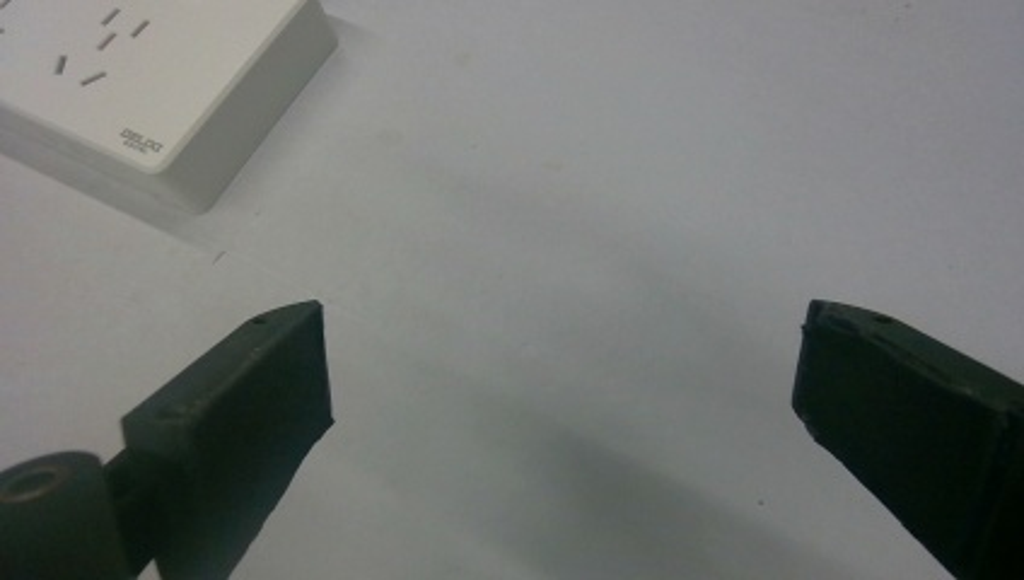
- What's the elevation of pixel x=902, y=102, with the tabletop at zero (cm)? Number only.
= 0.0
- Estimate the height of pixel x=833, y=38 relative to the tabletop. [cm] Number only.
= 0.0
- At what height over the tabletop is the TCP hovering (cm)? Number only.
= 4.1
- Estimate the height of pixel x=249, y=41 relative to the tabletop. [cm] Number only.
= 2.4
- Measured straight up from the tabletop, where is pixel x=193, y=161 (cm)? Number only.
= 1.6
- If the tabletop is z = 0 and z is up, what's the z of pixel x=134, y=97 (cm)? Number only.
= 2.4
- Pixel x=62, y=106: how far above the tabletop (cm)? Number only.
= 2.3
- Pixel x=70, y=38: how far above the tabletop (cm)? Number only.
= 2.3
